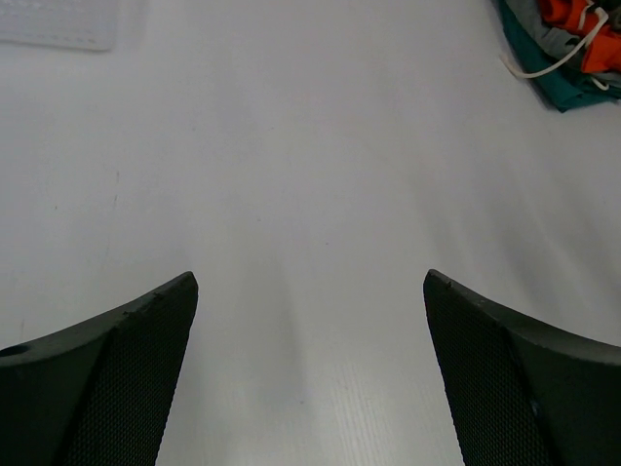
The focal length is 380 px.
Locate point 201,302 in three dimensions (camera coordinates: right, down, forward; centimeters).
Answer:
(-9.0, 5.7, 31.0)

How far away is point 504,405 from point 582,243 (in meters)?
0.468

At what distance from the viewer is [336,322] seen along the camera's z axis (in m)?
0.333

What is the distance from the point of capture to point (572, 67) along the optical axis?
551 mm

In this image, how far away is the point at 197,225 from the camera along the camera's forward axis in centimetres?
33.8

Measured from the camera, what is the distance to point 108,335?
90mm

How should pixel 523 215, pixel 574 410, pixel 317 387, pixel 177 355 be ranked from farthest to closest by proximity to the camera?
pixel 523 215, pixel 317 387, pixel 177 355, pixel 574 410

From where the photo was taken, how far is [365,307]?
1.136ft

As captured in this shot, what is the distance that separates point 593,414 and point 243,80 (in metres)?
0.432

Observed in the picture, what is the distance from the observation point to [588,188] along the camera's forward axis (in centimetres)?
51.2

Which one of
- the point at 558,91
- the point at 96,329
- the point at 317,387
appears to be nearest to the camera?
the point at 96,329

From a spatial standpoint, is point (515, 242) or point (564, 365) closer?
point (564, 365)

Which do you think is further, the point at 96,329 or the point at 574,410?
the point at 96,329

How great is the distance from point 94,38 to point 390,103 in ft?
1.066

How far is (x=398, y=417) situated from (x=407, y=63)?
44.1cm

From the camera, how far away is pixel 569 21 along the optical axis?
21.26 inches

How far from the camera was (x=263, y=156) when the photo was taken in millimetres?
392

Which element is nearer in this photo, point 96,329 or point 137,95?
point 96,329

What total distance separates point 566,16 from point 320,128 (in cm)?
41.9

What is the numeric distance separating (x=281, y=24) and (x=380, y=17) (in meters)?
0.162

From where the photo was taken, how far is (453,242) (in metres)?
0.408

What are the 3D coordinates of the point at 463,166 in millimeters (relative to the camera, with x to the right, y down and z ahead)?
(183, -80, 464)

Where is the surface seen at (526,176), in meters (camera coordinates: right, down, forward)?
(0.274, -0.071, 0.488)
